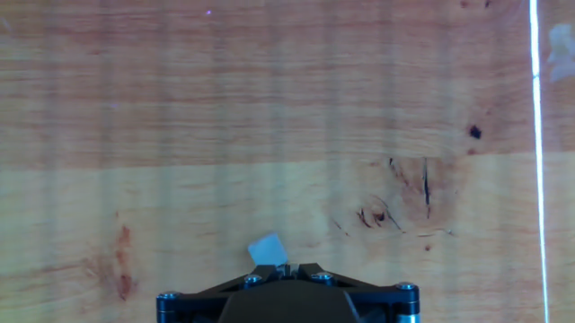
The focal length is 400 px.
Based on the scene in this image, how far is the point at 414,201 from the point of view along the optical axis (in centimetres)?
28.9

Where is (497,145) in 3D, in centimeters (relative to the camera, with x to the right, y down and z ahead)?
(14.7, -1.5, 29.1)

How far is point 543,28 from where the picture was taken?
11.53 inches

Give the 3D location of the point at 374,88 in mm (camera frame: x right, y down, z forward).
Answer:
(60, -57, 291)

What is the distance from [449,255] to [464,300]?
0.03 m

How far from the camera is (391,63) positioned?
29.2cm

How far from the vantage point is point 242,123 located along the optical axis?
289mm

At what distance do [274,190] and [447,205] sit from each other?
124 millimetres

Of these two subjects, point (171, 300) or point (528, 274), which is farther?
point (528, 274)

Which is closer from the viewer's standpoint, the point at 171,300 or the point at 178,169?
the point at 171,300

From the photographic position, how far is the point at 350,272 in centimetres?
28.7

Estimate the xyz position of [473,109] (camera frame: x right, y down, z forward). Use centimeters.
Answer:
(13.0, -4.1, 29.1)

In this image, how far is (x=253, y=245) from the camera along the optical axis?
0.938 ft

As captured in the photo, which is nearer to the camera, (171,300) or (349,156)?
(171,300)

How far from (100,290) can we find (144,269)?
0.03m

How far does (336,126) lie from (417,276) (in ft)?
0.40

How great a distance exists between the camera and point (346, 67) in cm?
29.2

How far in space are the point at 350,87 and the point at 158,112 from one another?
13.8 cm

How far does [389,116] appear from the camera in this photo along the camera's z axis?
0.29 m

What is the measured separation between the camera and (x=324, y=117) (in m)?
0.29

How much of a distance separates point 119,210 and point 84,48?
0.12 metres
